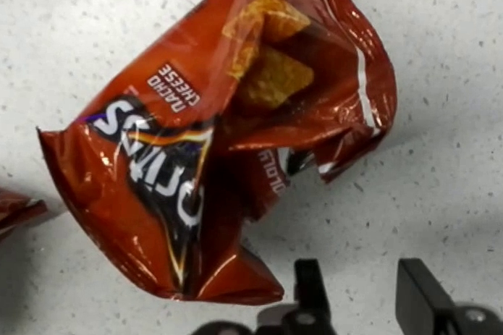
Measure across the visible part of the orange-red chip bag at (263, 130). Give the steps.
Actual span ≈ 12.3 cm
Opposite edges: (108, 257), (377, 37)
Apparent span = sqrt((377 - 108)^2 + (257 - 37)^2) = 348 px
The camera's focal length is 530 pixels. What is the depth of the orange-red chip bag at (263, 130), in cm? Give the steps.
Distance = focal length * actual span / apparent span = 530 * 12.3 / 348 = 18.7 cm
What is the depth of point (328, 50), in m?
0.18
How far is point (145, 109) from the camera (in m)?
0.18
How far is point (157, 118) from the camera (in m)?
0.17
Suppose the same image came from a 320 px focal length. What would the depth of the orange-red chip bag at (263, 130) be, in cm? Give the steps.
Distance = focal length * actual span / apparent span = 320 * 12.3 / 348 = 11.3 cm
